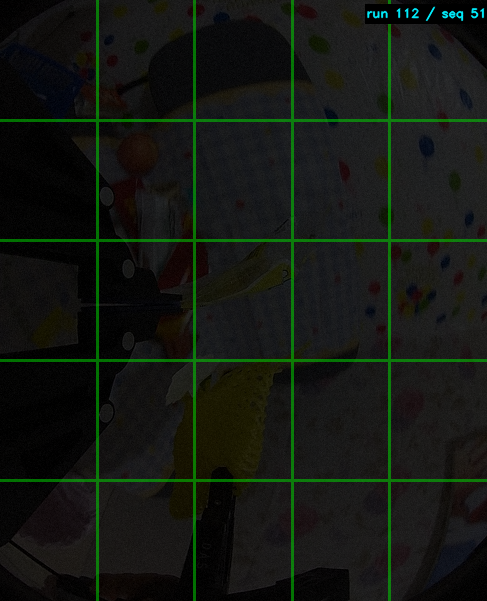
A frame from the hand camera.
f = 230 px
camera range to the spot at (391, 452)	42 centimetres
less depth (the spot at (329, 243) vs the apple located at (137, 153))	the apple located at (137, 153)
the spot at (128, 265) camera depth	8 centimetres
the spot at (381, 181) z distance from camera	38 centimetres
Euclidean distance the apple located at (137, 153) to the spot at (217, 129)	14 centimetres
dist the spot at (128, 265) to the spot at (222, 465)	17 centimetres
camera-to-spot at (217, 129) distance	30 centimetres
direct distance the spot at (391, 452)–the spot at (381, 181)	69 centimetres
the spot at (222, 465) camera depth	16 centimetres
